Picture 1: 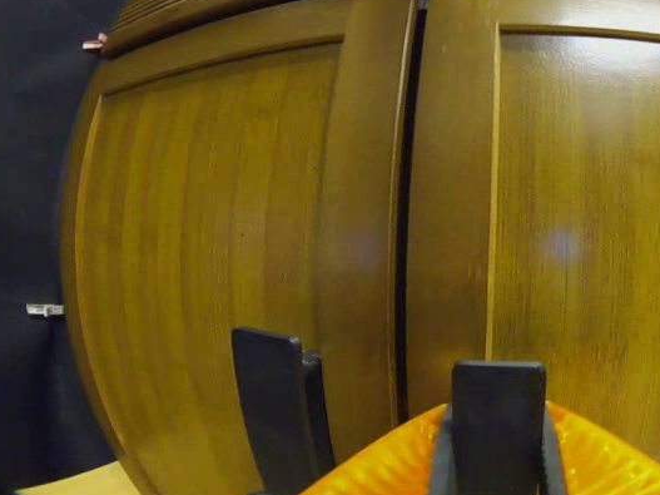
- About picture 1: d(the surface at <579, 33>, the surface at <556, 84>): 3.0 cm
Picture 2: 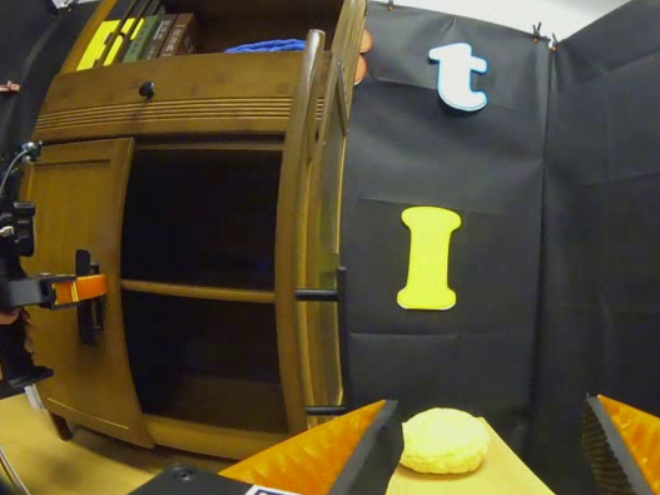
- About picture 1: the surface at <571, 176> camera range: 12.1 cm
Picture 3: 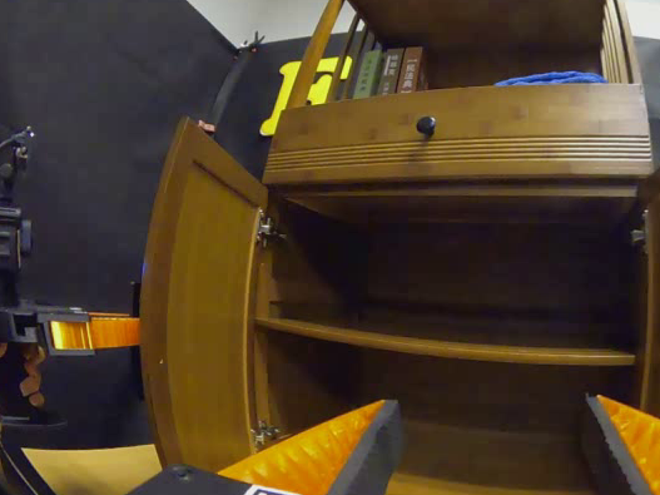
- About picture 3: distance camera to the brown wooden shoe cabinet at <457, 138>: 46.2 cm
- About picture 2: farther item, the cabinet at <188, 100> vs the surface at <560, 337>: the surface at <560, 337>
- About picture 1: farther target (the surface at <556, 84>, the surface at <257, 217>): the surface at <257, 217>
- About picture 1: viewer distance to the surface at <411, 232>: 14.7 cm
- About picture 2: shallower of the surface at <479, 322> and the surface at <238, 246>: the surface at <238, 246>
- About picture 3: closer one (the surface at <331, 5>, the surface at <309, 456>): the surface at <309, 456>
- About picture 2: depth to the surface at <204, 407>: 70.0 cm
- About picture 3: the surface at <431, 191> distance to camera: 48.6 cm
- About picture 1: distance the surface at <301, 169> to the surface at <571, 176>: 11.0 cm
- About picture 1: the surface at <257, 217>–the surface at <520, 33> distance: 14.3 cm
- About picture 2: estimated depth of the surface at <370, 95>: 111.4 cm
